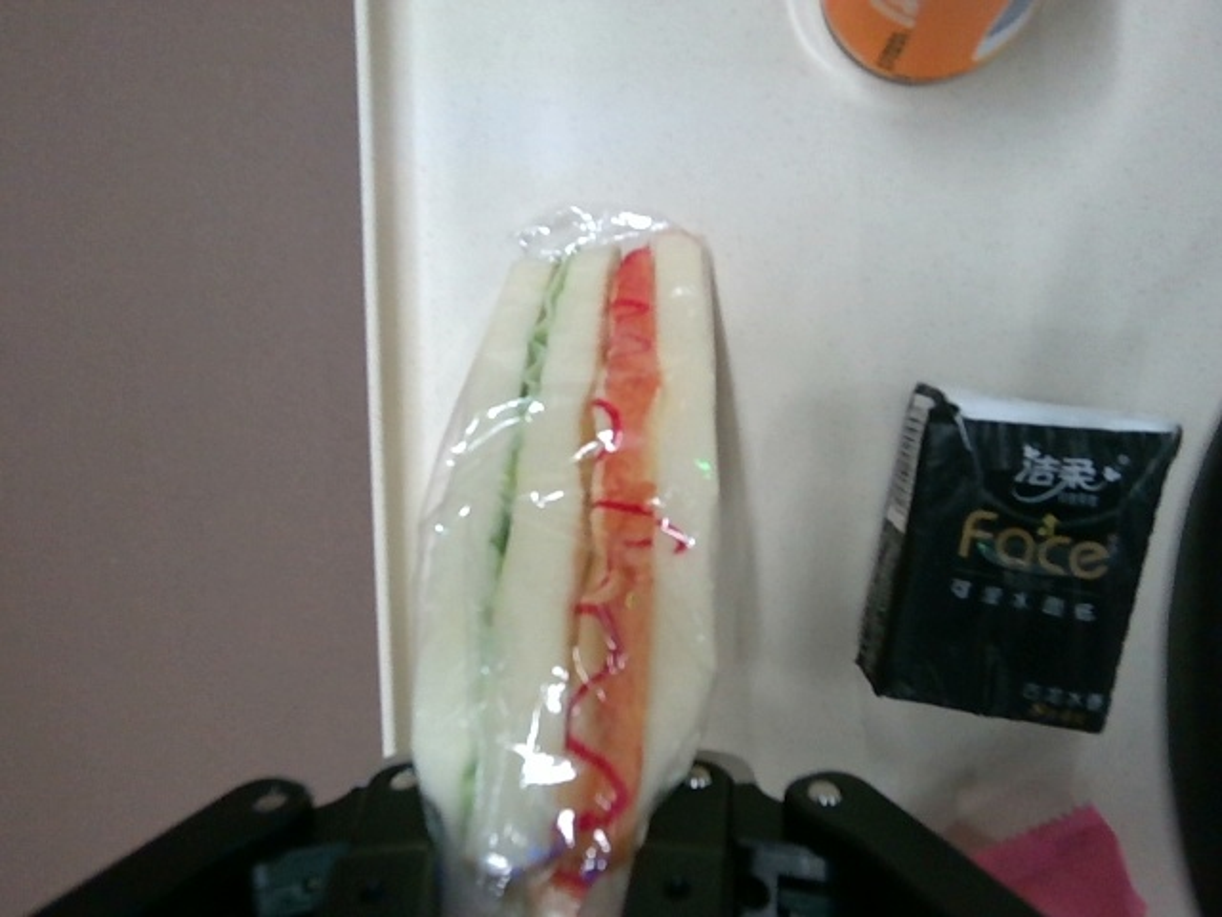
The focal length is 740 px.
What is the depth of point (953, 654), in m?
0.16
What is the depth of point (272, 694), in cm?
21.5
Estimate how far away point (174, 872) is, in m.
0.09
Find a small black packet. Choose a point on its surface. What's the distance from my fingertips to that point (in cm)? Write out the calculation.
Where the fingertips would meet: at (573, 712), depth ~ 15.5 cm
Small black packet: at (1014, 558), depth ~ 15.8 cm
Ahead = object depth - fingertip depth = 15.8 - 15.5 = 0.3 cm
Right of the fingertips ~ 9.5 cm
Down from the fingertips ~ -3.2 cm
Total distance = sqrt(ahead**2 + right**2 + down**2) = sqrt(0.3**2 + 9.5**2 + (-3.2)**2) = 10.0 cm
